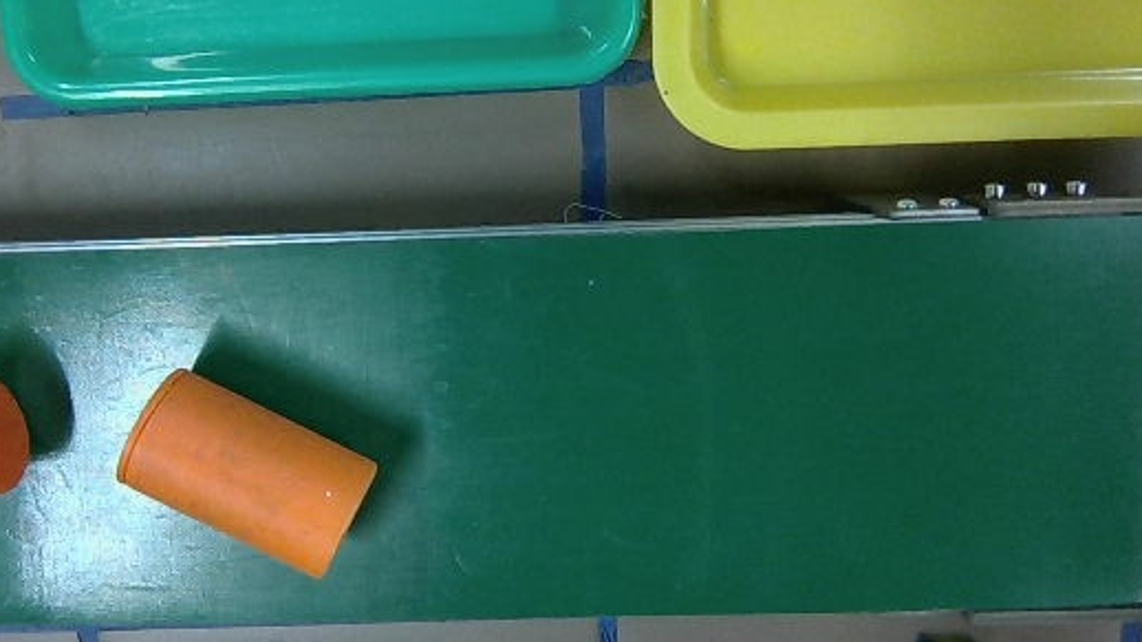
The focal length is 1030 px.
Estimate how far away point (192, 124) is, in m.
0.433
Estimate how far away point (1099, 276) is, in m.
0.364
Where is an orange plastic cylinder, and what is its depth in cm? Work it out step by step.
Pixel: (210, 453)
Opposite edges: (139, 418), (349, 522)
Span in pixels = sqrt((349 - 139)^2 + (522 - 418)^2) = 234 px
Real span: about 8.2 cm
Distance = focal length * real span / span in pixels = 1030 * 8.2 / 234 = 36.1 cm
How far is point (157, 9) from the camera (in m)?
0.421
